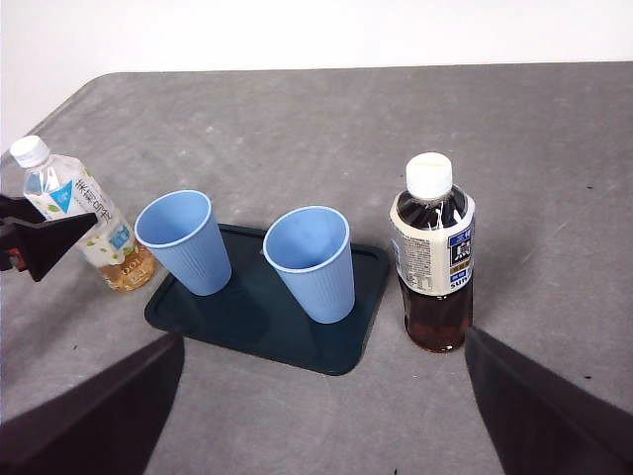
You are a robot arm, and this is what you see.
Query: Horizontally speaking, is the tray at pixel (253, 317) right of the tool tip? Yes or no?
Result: No.
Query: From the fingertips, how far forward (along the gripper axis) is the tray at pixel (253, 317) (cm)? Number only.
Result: 32.6
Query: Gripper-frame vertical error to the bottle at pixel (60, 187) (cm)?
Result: 4.6 down
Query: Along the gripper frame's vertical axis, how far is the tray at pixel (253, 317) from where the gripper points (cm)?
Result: 19.2 down
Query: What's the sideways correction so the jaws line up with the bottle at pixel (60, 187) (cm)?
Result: 26.6 left
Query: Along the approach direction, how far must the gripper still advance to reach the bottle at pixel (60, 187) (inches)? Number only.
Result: 13.2
